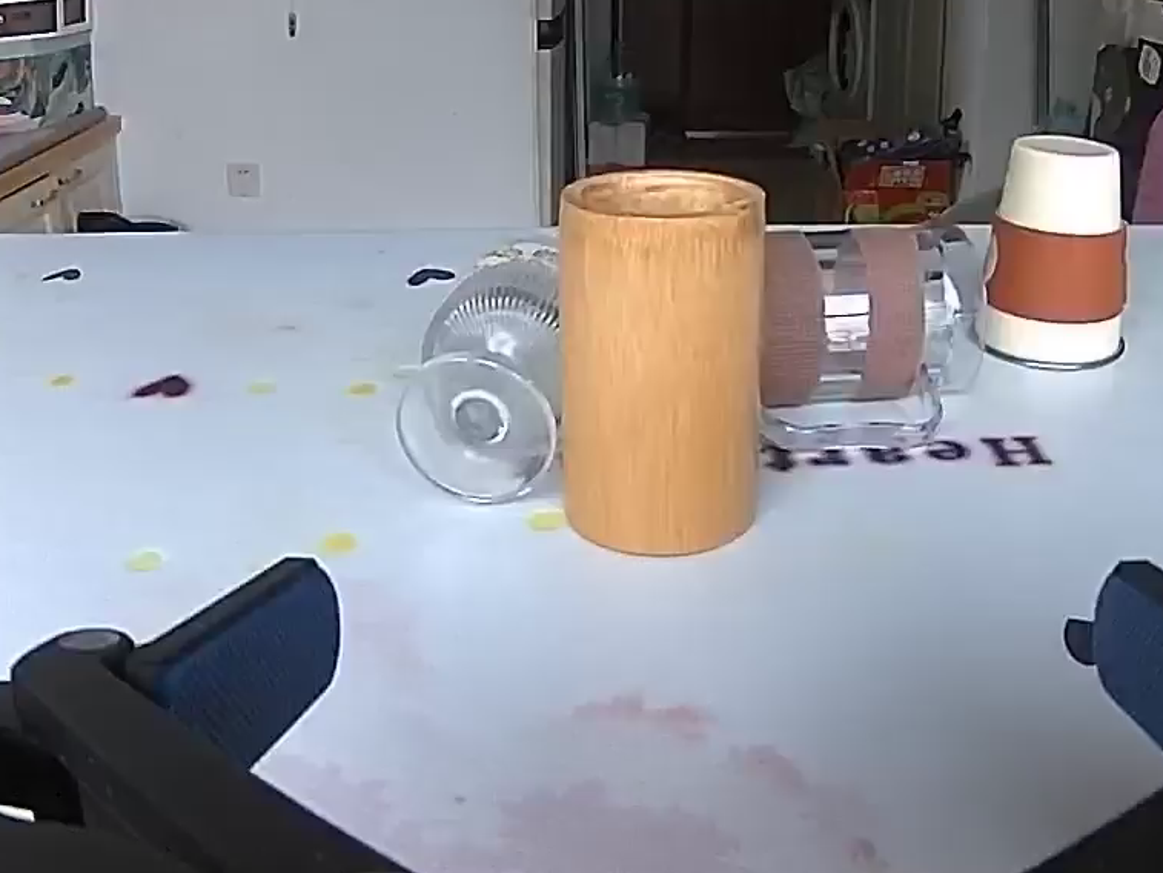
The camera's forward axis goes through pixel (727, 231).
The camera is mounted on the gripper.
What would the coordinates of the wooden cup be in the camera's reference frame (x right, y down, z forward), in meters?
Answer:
(-0.019, -0.015, 0.354)
